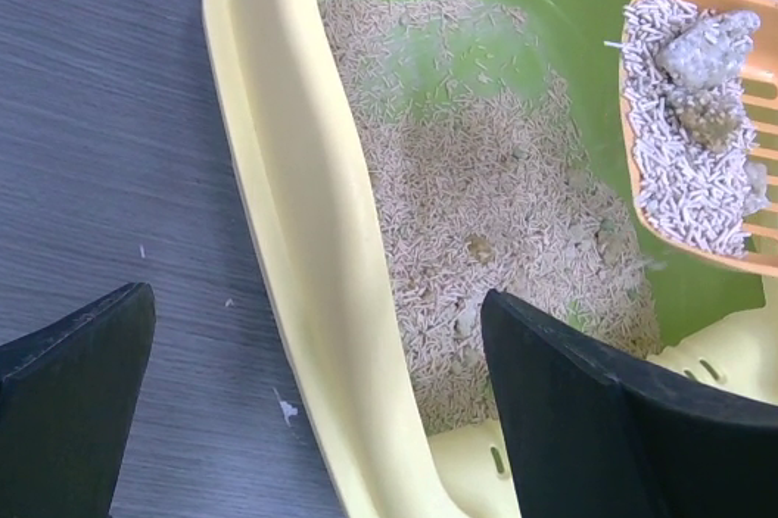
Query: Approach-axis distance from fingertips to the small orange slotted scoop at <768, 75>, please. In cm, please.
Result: Roughly 9.8 centimetres.
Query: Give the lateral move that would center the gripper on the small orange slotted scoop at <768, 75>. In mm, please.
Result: 166 millimetres to the right.
